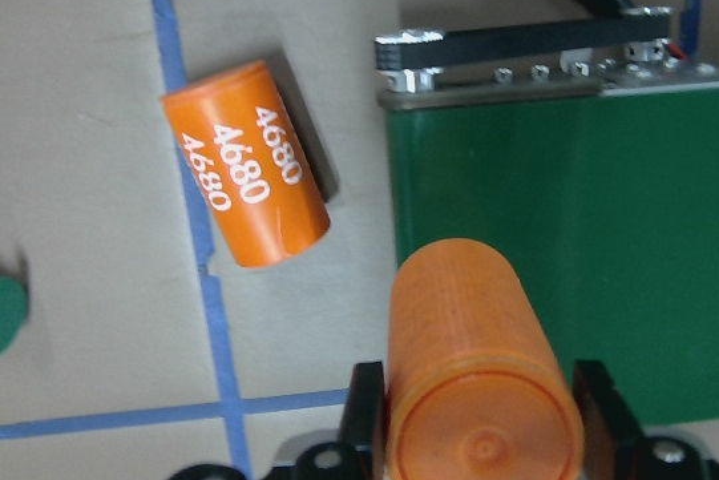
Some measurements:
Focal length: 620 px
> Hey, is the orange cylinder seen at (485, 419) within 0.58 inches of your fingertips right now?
no
